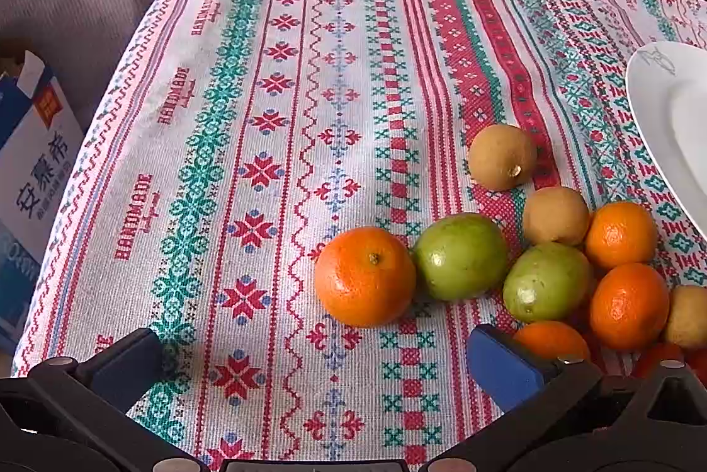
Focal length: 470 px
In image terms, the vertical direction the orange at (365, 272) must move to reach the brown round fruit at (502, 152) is up.
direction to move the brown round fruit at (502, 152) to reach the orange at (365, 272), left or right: left
